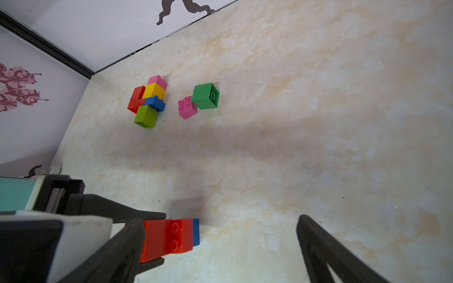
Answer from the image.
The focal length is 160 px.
Sweeping your gaze up the frame from its lower edge, which would you notice first, the pink brick at 188,109 or the blue brick at 195,231?
the blue brick
If you read the image row by row starting at the top edge, which of the loose green brick at 205,96 or the blue brick at 195,231 comes up first?
the loose green brick
